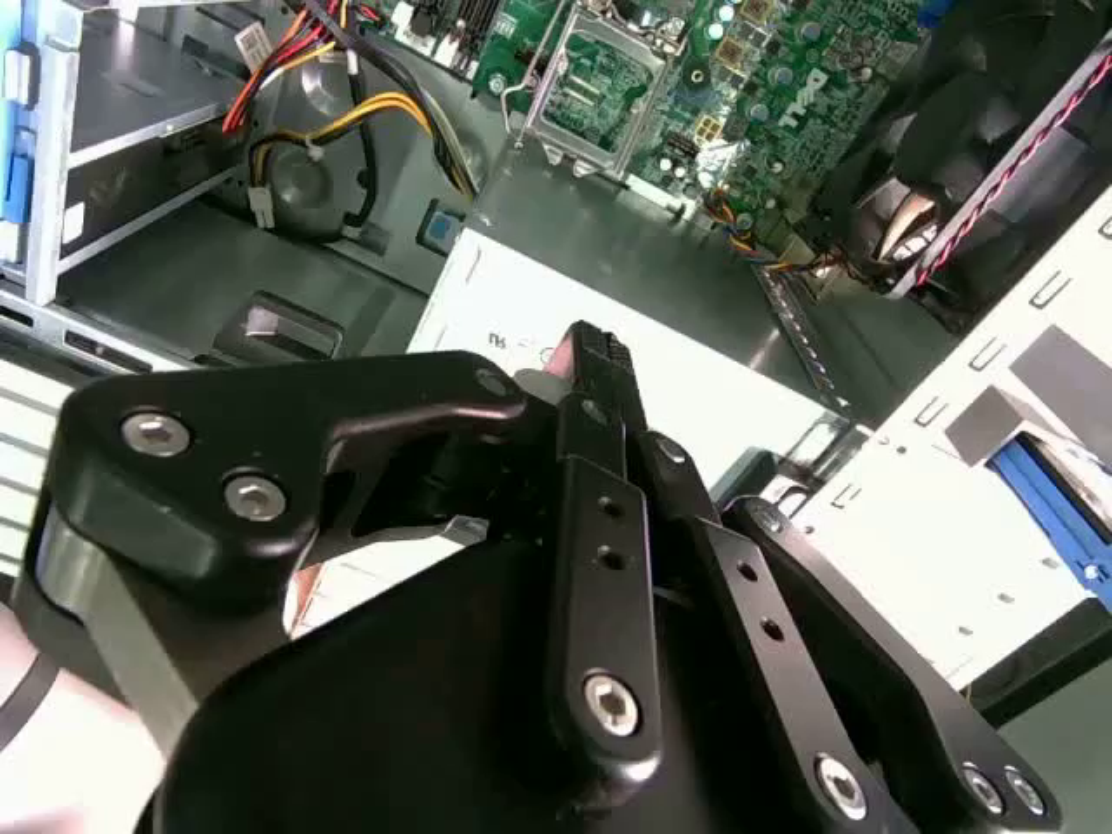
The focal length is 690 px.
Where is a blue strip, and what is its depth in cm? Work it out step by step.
Position in the image: (1046, 501)
Opposite edges: (1047, 536), (1084, 508)
Size in the image = √((1084 - 1047)² + (536 - 508)²) = 46 px
Physical size ≈ 2.1 cm
Distance = focal length · physical size / size in the image = 690 · 2.1 / 46 = 31.5 cm
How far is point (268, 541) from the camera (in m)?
0.067
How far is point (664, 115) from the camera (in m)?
0.303
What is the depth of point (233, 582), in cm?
6.6
